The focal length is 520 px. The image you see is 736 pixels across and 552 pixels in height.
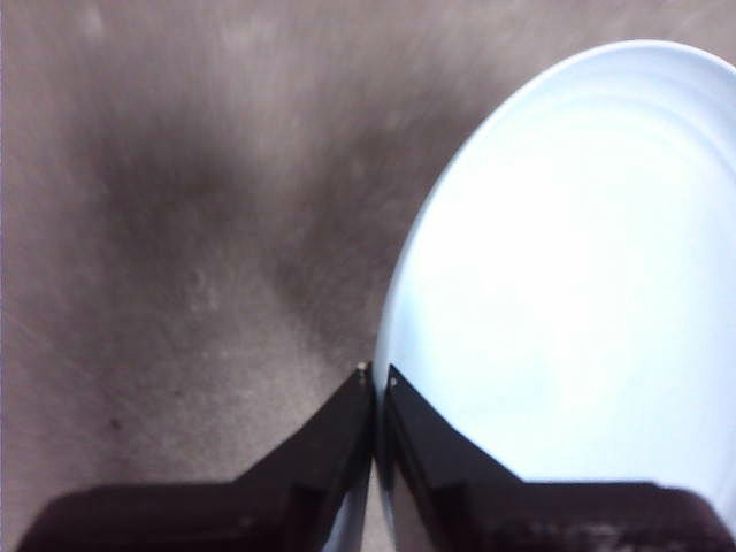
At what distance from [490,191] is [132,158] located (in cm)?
19.5

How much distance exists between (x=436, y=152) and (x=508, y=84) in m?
0.076

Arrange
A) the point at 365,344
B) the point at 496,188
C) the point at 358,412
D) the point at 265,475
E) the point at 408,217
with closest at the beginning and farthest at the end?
the point at 265,475 < the point at 358,412 < the point at 496,188 < the point at 365,344 < the point at 408,217

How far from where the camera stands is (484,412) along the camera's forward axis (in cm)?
15.8

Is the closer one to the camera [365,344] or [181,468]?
[181,468]

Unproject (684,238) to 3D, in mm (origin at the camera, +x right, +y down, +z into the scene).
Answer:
(112, -14, 192)

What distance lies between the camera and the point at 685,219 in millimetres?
191

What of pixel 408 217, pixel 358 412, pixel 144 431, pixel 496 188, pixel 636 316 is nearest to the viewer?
pixel 358 412

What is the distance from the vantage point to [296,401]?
25.9cm

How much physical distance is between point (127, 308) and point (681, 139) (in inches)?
9.50

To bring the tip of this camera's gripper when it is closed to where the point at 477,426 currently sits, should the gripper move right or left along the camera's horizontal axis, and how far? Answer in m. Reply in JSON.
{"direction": "right", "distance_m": 0.029}

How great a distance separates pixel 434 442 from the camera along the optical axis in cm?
9.0

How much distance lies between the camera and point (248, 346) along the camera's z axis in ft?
0.849

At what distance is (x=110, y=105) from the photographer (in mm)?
267

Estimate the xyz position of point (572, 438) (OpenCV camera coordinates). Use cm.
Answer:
(6.4, 5.3, 17.3)

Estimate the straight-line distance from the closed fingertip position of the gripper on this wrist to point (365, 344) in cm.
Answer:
15.0

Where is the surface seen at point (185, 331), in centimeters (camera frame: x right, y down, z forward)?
(-9.2, 2.6, 25.3)

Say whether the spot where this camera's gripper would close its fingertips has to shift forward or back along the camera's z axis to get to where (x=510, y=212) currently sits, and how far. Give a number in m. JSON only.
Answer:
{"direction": "forward", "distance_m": 0.035}

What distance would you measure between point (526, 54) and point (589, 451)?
268mm

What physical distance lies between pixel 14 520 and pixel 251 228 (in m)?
0.164

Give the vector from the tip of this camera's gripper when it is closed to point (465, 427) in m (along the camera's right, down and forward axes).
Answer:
(0.025, 0.015, 0.032)

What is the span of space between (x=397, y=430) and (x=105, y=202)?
22.0cm

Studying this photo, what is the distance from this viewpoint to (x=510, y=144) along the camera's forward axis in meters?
0.154

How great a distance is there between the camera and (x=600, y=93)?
0.161m

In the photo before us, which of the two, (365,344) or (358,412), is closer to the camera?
(358,412)

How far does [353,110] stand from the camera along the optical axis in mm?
302
